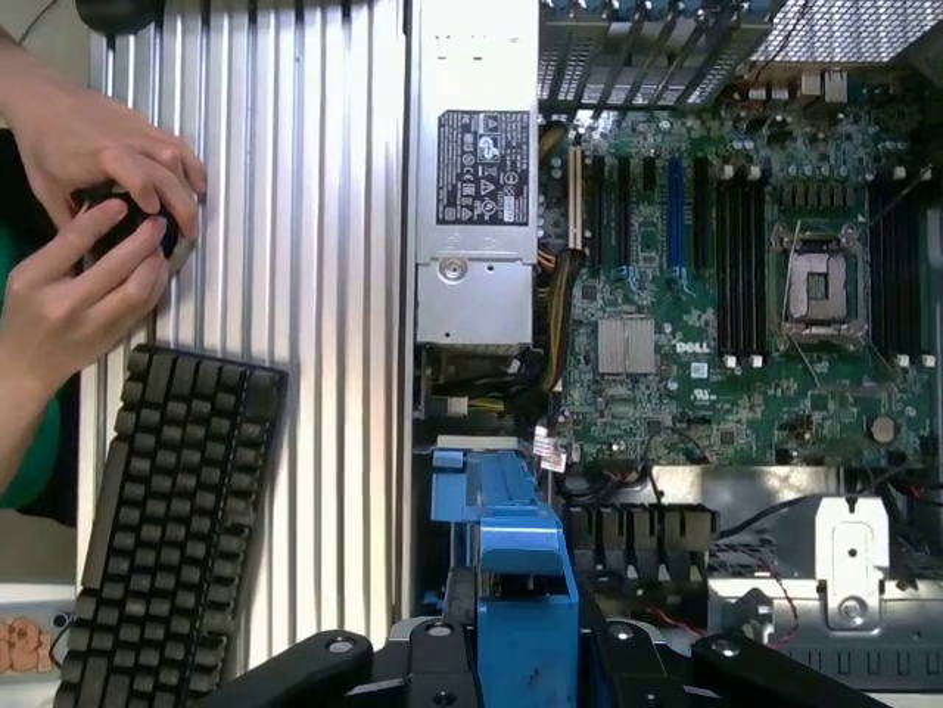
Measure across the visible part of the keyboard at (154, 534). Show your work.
Real size ≈ 11.7 cm
Edges: (95, 522), (245, 554)
Size in pixels = sqrt((245 - 95)^2 + (554 - 522)^2) = 153 px
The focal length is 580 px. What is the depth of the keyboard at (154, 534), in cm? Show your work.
Distance from the camera = focal length * real size / size in pixels = 580 * 11.7 / 153 = 44.4 cm
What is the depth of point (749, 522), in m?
0.419
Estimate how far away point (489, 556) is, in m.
0.110
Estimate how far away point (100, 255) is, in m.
0.438
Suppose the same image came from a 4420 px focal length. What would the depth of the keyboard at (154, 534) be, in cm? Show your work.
Distance from the camera = focal length * real size / size in pixels = 4420 * 11.7 / 153 = 338.0 cm
